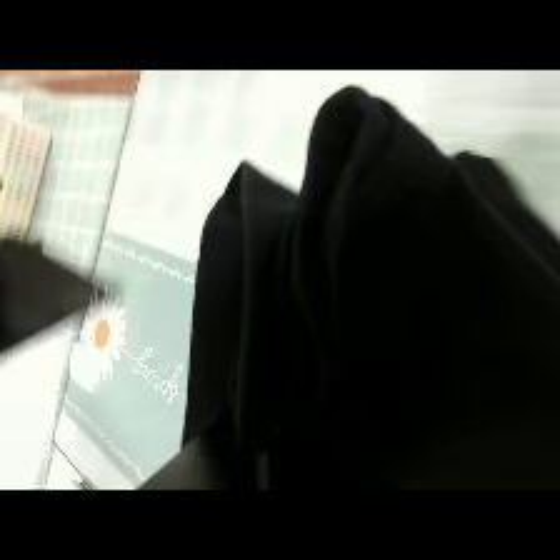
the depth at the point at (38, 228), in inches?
I'd say 38.9 inches.
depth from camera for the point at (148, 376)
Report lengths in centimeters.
67.3 centimeters, roughly.
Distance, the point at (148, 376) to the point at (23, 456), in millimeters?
The distance is about 380 millimeters.
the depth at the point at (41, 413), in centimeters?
Around 88.8 centimeters.
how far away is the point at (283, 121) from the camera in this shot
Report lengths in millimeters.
It's roughly 536 millimeters from the lens.
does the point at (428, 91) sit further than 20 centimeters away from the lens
Yes.
